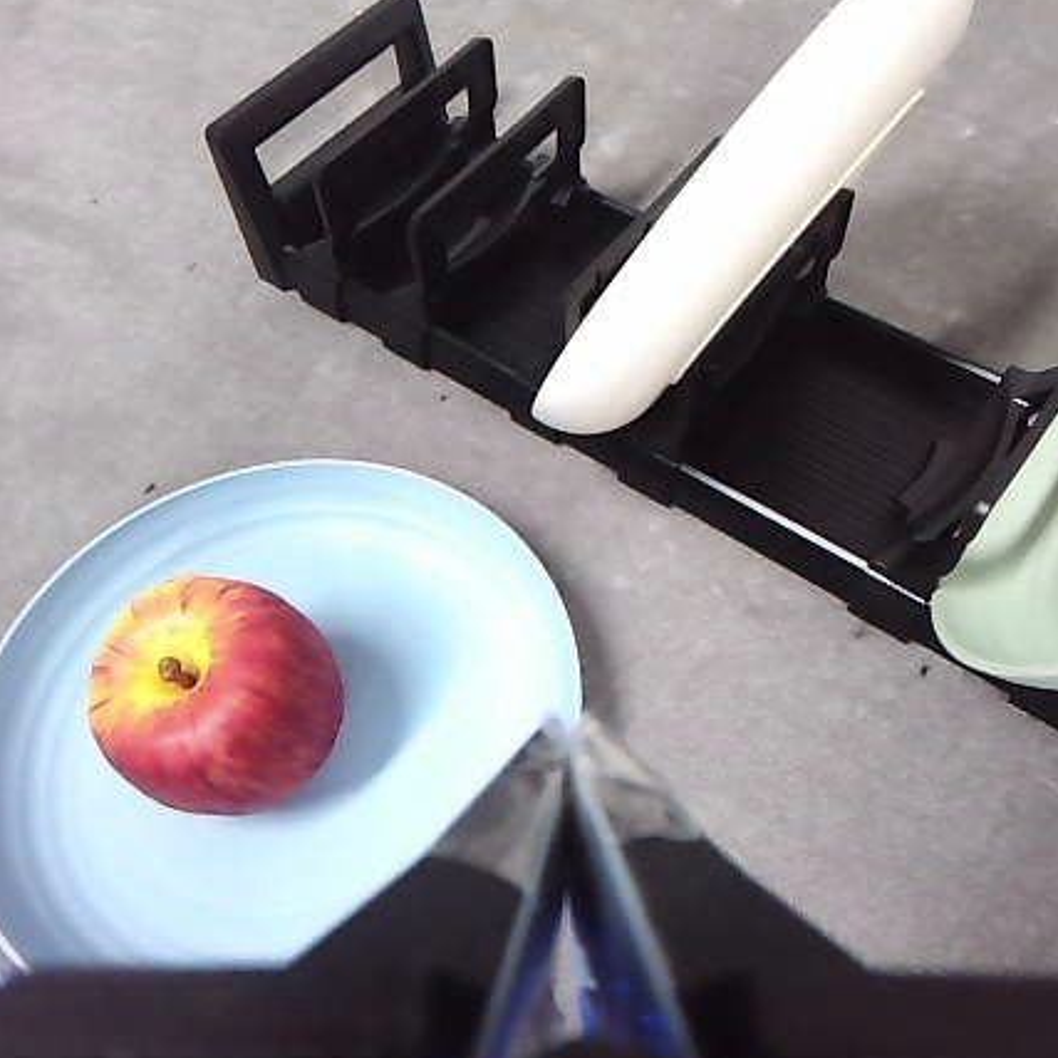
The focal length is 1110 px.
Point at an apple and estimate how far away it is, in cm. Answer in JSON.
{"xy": [216, 692], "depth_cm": 31.9}
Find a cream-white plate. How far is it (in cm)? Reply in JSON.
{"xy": [759, 196], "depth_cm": 27.7}
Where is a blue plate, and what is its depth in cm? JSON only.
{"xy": [427, 618], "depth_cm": 39.6}
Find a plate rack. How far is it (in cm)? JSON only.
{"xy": [504, 271], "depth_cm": 49.2}
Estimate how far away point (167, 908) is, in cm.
34.5
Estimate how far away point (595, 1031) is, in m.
0.105
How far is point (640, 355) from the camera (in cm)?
30.8
